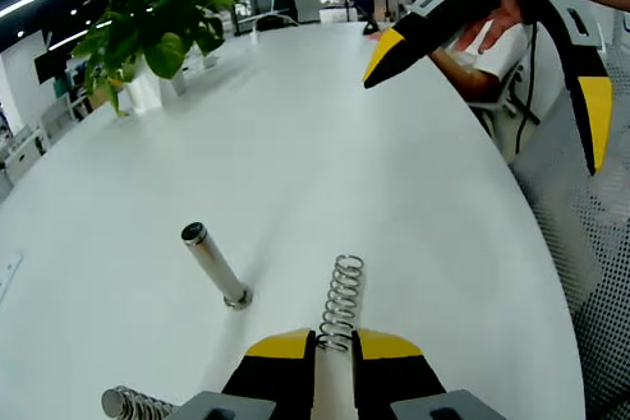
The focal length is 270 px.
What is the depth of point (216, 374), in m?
0.112
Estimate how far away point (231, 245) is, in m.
0.174
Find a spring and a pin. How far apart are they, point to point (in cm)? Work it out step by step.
Spring: pixel (341, 298), depth: about 14.0 cm
Pin: pixel (214, 264), depth: about 11.7 cm
Gap in the image plane: about 6.4 cm
Depth gap = 14.0 - 11.7 = 2.3 cm
Distance = sqrt(gap in the image plane^2 + depth gap^2) = sqrt(6.4^2 + 2.3^2) = 6.8 cm
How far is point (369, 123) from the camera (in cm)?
28.1
